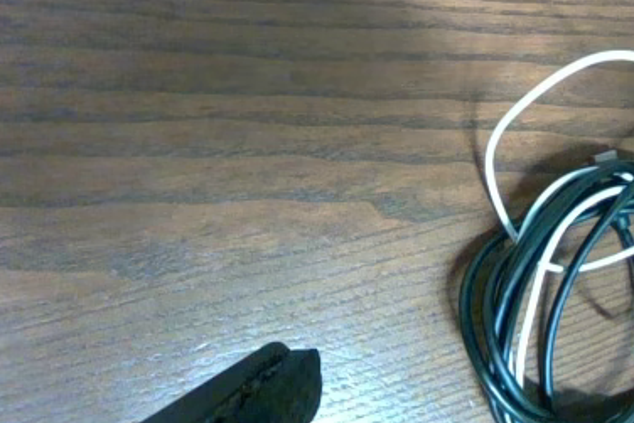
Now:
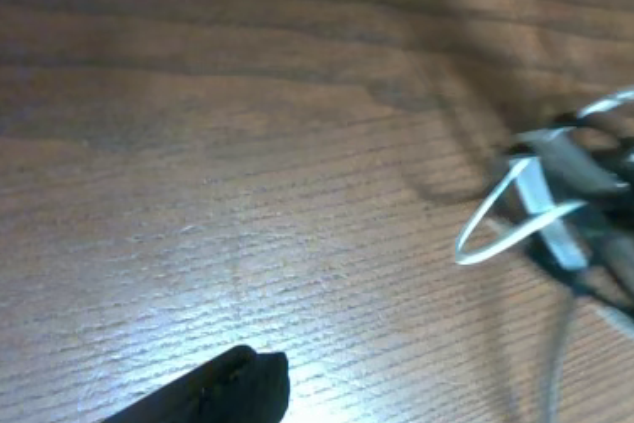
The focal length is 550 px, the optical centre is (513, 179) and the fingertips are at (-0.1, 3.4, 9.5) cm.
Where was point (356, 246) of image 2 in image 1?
[364, 356]
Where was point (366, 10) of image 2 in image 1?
[372, 131]
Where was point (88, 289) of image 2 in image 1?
[110, 408]
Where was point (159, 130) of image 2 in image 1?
[180, 255]
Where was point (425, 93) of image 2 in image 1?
[430, 203]
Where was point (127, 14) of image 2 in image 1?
[154, 154]
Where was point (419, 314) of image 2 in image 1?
[427, 420]
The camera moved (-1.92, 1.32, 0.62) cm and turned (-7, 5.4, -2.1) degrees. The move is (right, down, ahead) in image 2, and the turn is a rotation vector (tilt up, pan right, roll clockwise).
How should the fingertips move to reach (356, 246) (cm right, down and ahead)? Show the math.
Match in image 1: (364, 356)
Lens distortion: small
Corrected for the turn = (364, 356) rotated by (7, -5.4, 2.1) degrees = (307, 282)
Parallax in x = 307 - 356 = -49 px
Pixels from centre = 307 - 513 = -206 px
Depth = (focal length · move right - pixels from centre · move ahead) / parallax = (550 · (-1.92) - (-206) · 0.62) / (-49) = (-1056 - (-127.72)) / (-49) = -928.28 / (-49) = 18.9 cm
Right of the camera = (x - centre x) · depth / focal length = (356 - 513) · 18.9 / 550 = -5.4 cm
Down from the camera = (y - centre y) · depth / focal length = (246 - 179) · 18.9 / 550 = 2.3 cm
From the fingertips = (right, down, depth) - fingertips = (-5.4, 2.3, 18.9) - (-0.1, 3.4, 9.5) = (-5.3, -1.1, 9.4) cm
If I closed now, would that point be between the fingertips? no
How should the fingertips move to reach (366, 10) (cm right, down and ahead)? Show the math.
Match in image 1: (372, 131)
Lens distortion: small
Corrected for the turn = (372, 131) rotated by (7, -5.4, 2.1) degrees = (315, 53)
Parallax in x = 315 - 366 = -51 px
Pixels from centre = 315 - 513 = -198 px
Depth = (focal length · move right - pixels from centre · move ahead) / parallax = (550 · (-1.92) - (-198) · 0.62) / (-51) = (-1056 - (-122.76)) / (-51) = -933.24 / (-51) = 18.3 cm
Right of the camera = (x - centre x) · depth / focal length = (366 - 513) · 18.3 / 550 = -4.9 cm
Down from the camera = (y - centre y) · depth / focal length = (10 - 179) · 18.3 / 550 = -5.6 cm
From the fingertips = (right, down, depth) - fingertips = (-4.9, -5.6, 18.3) - (-0.1, 3.4, 9.5) = (-4.8, -9.0, 8.8) cm
If I closed now, would that point be between the fingertips? no
